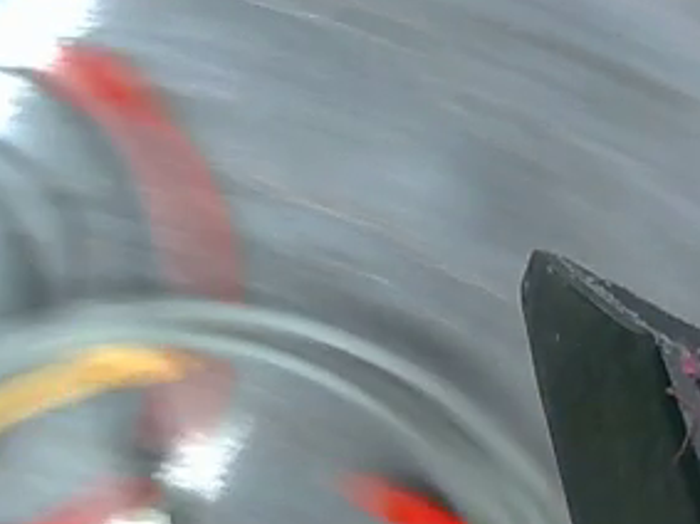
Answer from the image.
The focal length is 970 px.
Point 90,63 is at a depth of 341 millimetres.
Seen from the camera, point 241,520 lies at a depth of 359 millimetres.
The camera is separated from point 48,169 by 345 millimetres.
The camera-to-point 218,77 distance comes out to 343 millimetres.
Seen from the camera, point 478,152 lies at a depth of 346 millimetres.
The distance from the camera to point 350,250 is 349 millimetres.
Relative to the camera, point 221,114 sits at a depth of 344 millimetres.
